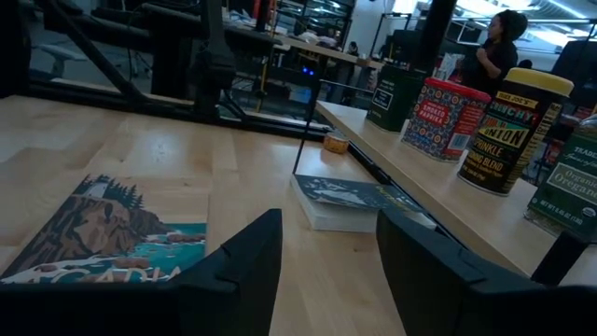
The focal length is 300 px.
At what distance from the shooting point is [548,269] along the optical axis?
151 mm

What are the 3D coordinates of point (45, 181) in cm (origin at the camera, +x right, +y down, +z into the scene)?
(-31.3, 1.5, 36.8)

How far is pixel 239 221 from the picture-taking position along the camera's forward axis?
395 mm

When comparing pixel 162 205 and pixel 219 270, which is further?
pixel 162 205

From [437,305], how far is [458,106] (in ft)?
0.98

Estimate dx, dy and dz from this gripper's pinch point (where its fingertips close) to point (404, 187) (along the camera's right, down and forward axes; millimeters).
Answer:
(81, -3, 162)

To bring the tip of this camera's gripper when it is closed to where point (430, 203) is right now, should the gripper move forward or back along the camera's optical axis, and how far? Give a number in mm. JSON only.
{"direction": "forward", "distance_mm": 130}

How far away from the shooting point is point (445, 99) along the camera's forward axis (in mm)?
329

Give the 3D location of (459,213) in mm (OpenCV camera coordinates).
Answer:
(117, 33, 224)

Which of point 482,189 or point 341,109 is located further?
point 341,109

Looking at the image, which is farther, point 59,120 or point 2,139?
point 59,120

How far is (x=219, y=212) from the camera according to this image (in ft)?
1.33

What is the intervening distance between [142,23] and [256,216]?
0.90m

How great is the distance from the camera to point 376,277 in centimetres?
36.3

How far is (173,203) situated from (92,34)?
34.27 inches

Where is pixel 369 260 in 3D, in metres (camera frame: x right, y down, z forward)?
(0.088, 0.118, 0.391)

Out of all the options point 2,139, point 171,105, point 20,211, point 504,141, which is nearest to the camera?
point 504,141

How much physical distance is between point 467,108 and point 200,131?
1.723 ft

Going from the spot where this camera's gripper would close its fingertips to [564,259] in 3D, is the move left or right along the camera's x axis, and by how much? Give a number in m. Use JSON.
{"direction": "right", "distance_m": 0.117}

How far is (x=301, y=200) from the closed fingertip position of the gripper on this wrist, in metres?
0.36

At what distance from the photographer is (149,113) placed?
0.67m

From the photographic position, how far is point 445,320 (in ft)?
0.21

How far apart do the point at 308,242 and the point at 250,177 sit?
6.98 inches

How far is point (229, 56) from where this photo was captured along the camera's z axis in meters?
0.67

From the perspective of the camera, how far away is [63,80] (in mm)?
698

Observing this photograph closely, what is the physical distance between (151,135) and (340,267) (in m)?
0.43

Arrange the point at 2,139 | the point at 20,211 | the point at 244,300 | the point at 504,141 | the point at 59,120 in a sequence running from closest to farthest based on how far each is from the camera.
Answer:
the point at 244,300, the point at 504,141, the point at 20,211, the point at 2,139, the point at 59,120
